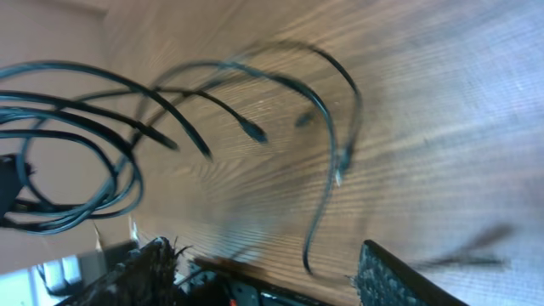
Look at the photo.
Is the small plug located at x=252, y=128 still farther away than 27 centimetres along the line the tool tip is pointing?
yes
side-to-side offset of the small plug located at x=252, y=128 from fingertips
Give it in centimetres.
3.0 centimetres to the left
